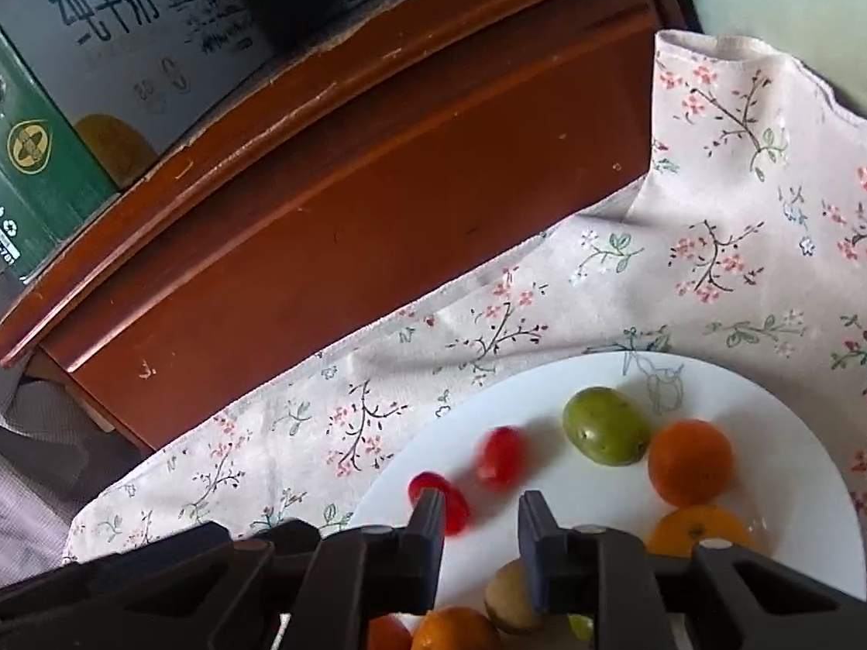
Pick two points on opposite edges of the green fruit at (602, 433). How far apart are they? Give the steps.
Physical span: about 2.7 cm
Opposite edges: (588, 458), (625, 396)
Apparent span = sqrt((625 - 588)^2 + (458 - 396)^2) = 72 px
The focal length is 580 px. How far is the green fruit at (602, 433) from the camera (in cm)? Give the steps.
Depth = focal length * physical span / apparent span = 580 * 2.7 / 72 = 21.8 cm
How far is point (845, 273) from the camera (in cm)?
20.6
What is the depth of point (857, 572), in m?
0.136
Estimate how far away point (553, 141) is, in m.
0.287
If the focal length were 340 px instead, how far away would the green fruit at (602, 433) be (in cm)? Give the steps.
Depth = focal length * physical span / apparent span = 340 * 2.7 / 72 = 12.8 cm
